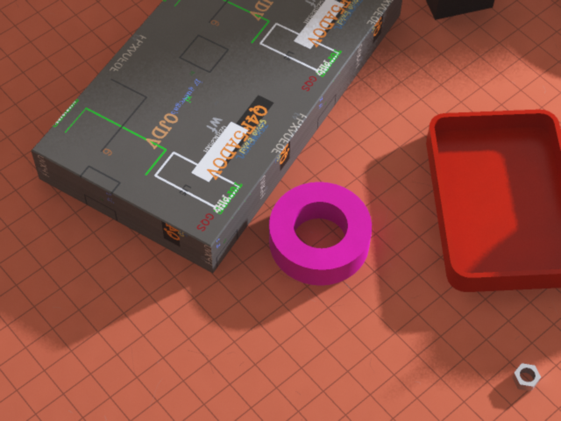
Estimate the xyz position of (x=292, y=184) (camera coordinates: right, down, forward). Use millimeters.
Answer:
(7, -16, 719)

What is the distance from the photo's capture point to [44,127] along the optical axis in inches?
29.12

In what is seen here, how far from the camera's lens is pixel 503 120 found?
734 mm

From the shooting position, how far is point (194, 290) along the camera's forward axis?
0.679m

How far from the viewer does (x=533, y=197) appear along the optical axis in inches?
28.07

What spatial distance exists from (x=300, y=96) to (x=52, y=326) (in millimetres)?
203

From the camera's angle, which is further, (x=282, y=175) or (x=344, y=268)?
(x=282, y=175)

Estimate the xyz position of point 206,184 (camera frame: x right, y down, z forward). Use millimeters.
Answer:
(-43, -15, 680)

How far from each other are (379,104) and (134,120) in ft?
0.525

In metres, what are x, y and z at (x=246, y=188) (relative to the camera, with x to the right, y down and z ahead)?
(-0.020, -0.013, 0.679)

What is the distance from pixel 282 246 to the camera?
674mm

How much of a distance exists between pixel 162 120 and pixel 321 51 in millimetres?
111

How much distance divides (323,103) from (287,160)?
44 millimetres

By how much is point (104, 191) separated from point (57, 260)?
51mm

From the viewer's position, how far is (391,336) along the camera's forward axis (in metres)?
0.665

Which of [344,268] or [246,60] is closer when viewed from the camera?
[344,268]

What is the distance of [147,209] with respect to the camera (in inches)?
26.40

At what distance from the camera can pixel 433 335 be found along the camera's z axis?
2.185 ft

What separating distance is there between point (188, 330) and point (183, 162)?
0.099 meters

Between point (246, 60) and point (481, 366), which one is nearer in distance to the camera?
point (481, 366)

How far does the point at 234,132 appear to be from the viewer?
2.298 feet
